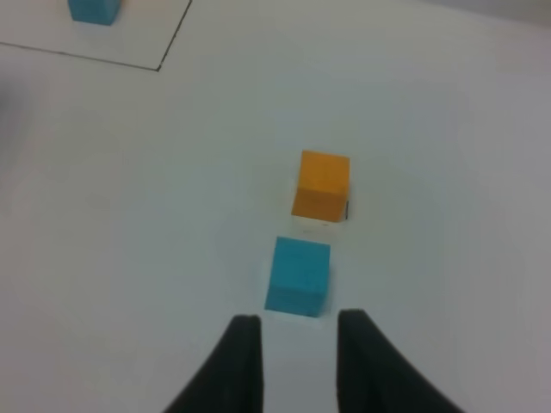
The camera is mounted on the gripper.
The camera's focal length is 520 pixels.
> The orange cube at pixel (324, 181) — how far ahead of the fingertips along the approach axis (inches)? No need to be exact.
~11 in
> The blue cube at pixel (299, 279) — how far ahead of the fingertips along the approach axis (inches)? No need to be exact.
~8 in
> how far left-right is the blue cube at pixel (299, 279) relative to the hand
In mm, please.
19 mm to the right
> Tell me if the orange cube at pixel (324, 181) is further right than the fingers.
yes
